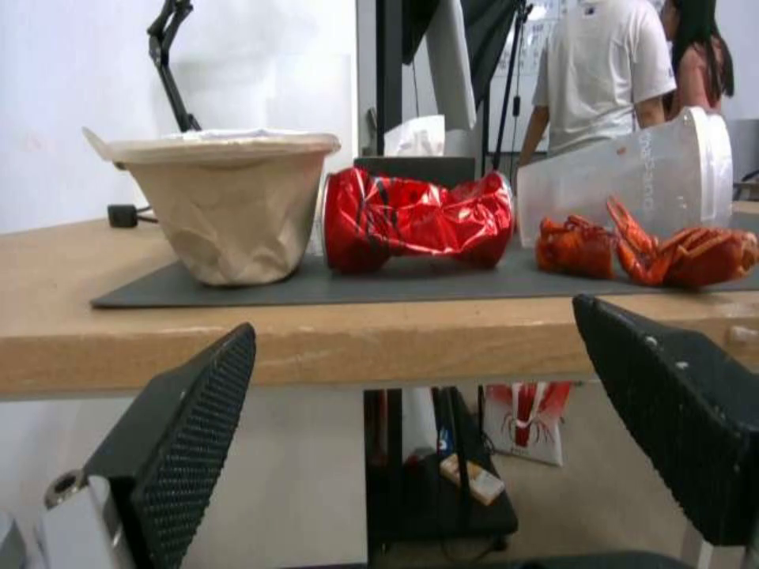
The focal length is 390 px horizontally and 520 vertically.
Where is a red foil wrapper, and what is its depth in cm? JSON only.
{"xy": [380, 218], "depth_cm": 27.1}
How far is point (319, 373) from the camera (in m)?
0.191
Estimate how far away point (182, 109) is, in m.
0.675
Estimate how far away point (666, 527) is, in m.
1.170
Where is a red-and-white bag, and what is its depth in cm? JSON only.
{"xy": [522, 412], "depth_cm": 138.3}
